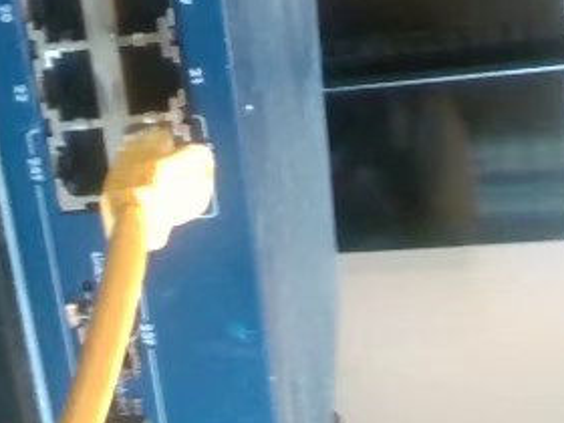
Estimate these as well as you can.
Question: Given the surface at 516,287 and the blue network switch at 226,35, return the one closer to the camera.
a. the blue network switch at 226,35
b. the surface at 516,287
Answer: a

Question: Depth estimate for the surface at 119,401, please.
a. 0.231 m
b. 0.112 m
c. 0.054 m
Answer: a

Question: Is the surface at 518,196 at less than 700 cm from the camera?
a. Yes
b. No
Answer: a

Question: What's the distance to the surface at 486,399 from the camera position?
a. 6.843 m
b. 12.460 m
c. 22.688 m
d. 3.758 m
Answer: d

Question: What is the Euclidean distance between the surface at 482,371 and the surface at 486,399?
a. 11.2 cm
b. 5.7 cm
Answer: a

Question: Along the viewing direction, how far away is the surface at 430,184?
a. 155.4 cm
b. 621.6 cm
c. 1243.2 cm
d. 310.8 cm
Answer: d

